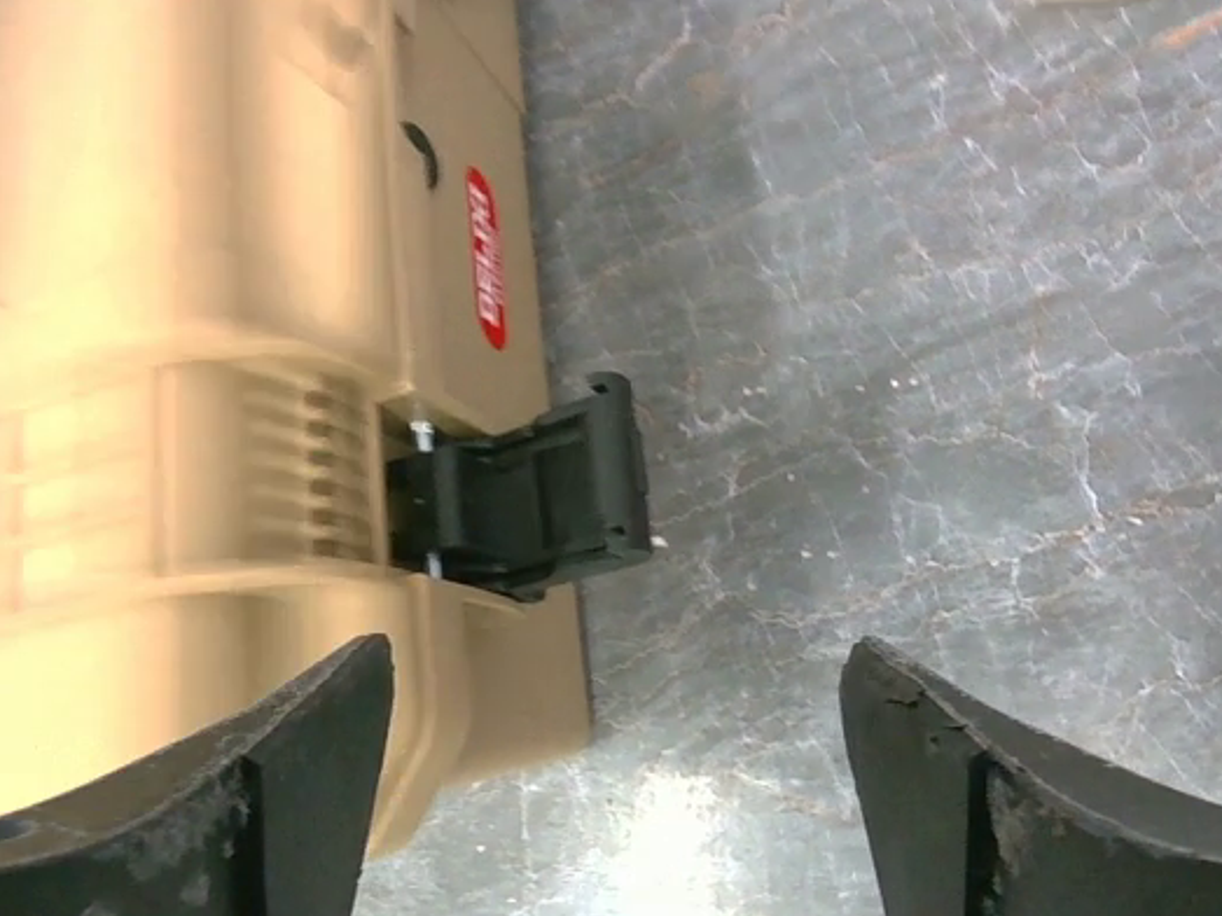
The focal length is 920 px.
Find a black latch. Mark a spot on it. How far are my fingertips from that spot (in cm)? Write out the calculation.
Where the fingertips would meet: at (613, 660), depth ≈ 14.9 cm
Black latch: at (533, 508), depth ≈ 27.4 cm
Ahead = object depth - fingertip depth = 27.4 - 14.9 = 12.5 cm
Right of the fingertips ≈ -2.6 cm
Down from the fingertips ≈ -3.1 cm
Total distance = sqrt(ahead^2 + right^2 + down^2) = sqrt(12.5^2 + (-2.6)^2 + (-3.1)^2) = 13.1 cm
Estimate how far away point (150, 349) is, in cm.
21.4
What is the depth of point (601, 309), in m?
0.423
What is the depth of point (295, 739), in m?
0.108
